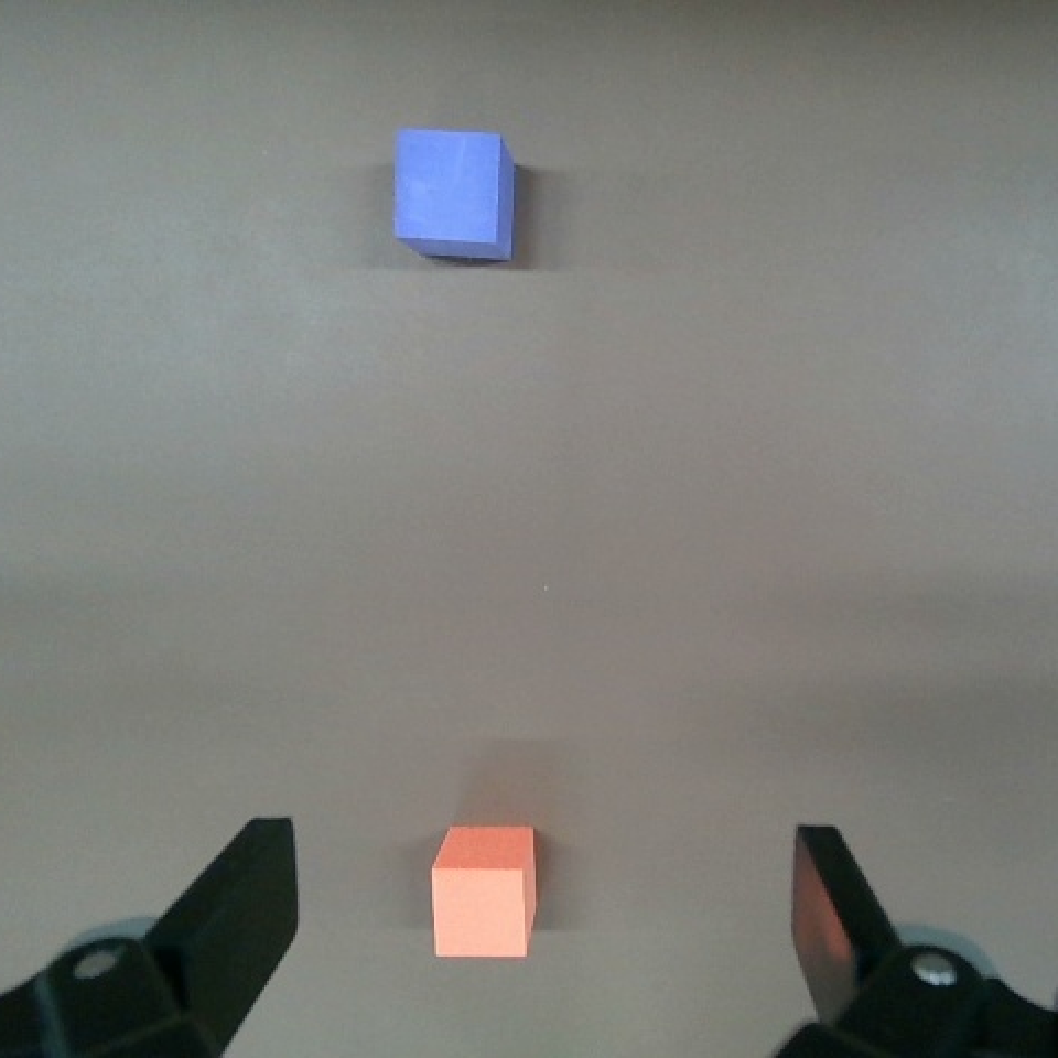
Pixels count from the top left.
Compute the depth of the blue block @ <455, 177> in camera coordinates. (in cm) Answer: Approximately 48.3 cm.
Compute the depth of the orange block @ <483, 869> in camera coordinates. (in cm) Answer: Approximately 55.7 cm.
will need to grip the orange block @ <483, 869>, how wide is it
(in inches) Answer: About 2.6 in.
